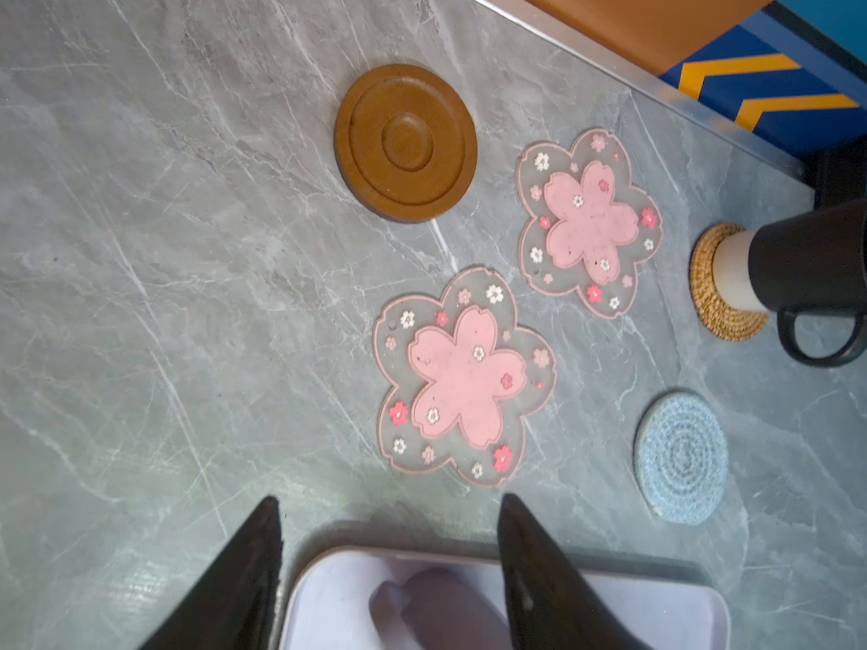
the tan round rattan coaster located at x=730, y=323 left or right of hand = Right.
end effector tip to the pink flower-shaped coaster located at x=468, y=366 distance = 0.211 metres.
remaining stroke from the fingertips to the tan round rattan coaster located at x=730, y=323 = 0.256 metres.
the round black mug lateral side relative to the gripper = Right.
the round black mug depth along approach from the gripper tips = 0.195 metres.
